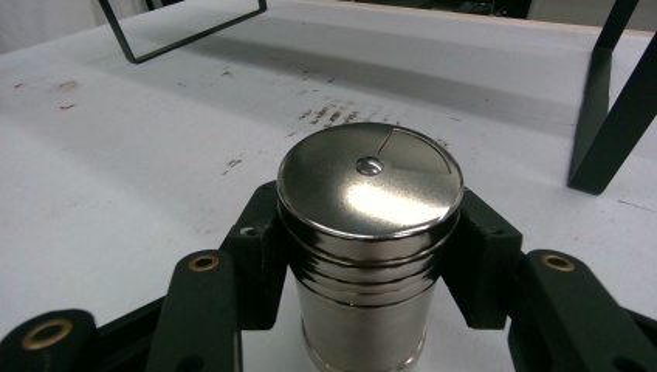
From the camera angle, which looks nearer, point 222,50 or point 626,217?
point 626,217

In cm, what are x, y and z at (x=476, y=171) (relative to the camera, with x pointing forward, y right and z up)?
(19.0, 8.4, 0.8)

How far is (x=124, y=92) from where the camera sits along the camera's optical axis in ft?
0.986

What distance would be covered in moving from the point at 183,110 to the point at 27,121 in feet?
0.426

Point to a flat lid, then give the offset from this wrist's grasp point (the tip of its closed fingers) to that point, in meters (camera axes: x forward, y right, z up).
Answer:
(369,233), offset (-0.055, -0.002, -0.002)

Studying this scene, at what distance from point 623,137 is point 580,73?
16.0 cm

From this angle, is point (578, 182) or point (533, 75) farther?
point (533, 75)

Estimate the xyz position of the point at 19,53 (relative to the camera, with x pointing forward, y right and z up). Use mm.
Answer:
(404, -372, 159)

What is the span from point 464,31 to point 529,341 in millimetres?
368

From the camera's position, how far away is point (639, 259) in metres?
0.142

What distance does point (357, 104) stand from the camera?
0.255m

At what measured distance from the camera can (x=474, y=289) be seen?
72 millimetres

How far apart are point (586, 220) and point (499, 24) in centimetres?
29.3

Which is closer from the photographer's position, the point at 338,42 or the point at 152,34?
the point at 338,42

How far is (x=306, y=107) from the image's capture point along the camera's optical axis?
256 mm

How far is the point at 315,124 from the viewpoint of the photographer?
238mm

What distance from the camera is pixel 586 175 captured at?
0.165m

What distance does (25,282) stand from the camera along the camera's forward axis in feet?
0.505
